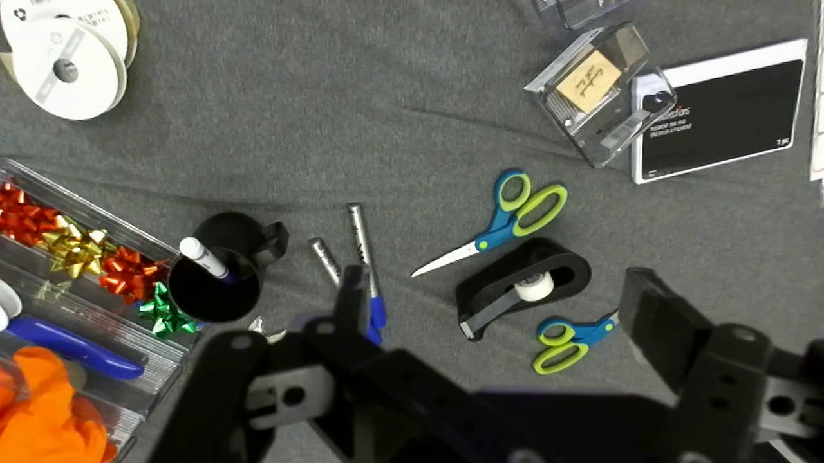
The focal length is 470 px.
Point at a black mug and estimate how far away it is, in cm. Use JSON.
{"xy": [215, 296], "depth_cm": 47.8}
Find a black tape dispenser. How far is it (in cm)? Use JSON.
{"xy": [524, 283], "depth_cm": 55.5}
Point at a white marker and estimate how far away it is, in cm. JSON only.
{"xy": [205, 259], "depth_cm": 41.1}
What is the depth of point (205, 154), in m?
0.489
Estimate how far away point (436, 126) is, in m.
0.507
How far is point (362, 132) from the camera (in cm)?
50.2
